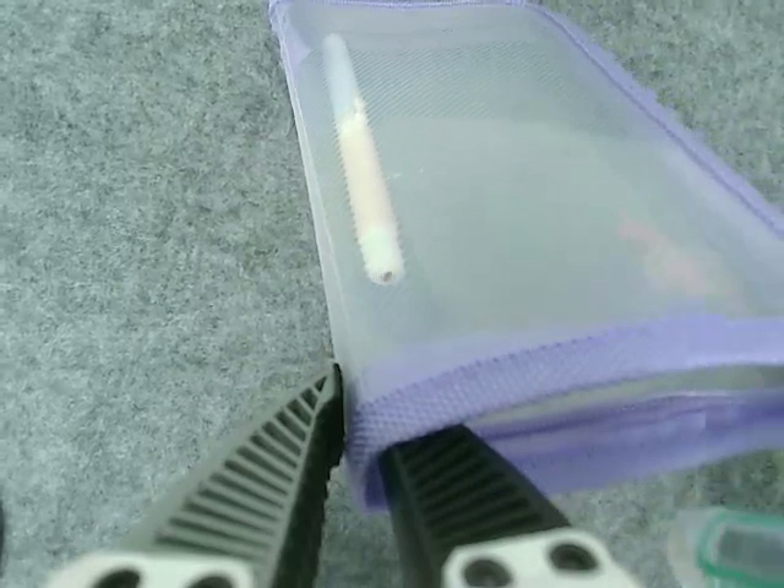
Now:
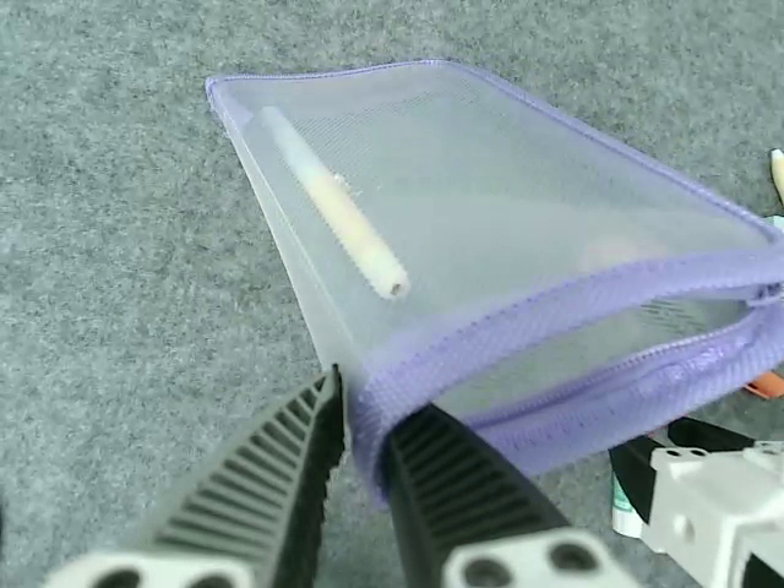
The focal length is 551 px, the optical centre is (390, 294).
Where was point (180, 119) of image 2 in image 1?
[177, 68]
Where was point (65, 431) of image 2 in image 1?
[66, 402]
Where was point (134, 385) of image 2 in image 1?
[136, 354]
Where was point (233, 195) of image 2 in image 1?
[236, 152]
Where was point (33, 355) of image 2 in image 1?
[31, 323]
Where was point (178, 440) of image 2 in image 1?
[183, 411]
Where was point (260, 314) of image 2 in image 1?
[267, 279]
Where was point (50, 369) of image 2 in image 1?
[49, 337]
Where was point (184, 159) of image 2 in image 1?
[183, 113]
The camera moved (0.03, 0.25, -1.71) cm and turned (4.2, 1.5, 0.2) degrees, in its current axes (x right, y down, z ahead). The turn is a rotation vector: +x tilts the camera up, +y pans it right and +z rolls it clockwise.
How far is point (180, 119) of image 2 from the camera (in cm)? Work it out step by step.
In image 1: (177, 68)
Lens distortion: small
Without the rotation = (177, 68) rotated by (-4.2, -1.5, -0.2) degrees = (166, 113)
Parallax in x = 166 - 180 = -14 px
Pixels from centre = 166 - 390 = -224 px
Depth = (focal length * move right - pixels from centre * move ahead) / parallax = (551 * 0.03 - (-224) * (-1.71)) / (-14) = (16.53 - 383.04) / (-14) = -366.51 / (-14) = 26.2 cm
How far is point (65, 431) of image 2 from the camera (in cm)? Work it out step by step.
In image 1: (66, 402)
Lens distortion: small
Without the rotation = (66, 402) rotated by (-4.2, -1.5, -0.2) degrees = (41, 448)
Parallax in x = 41 - 65 = -24 px
Pixels from centre = 41 - 390 = -349 px
Depth = (focal length * move right - pixels from centre * move ahead) / parallax = (551 * 0.03 - (-349) * (-1.71)) / (-24) = (16.53 - 596.79) / (-24) = -580.26 / (-24) = 24.2 cm
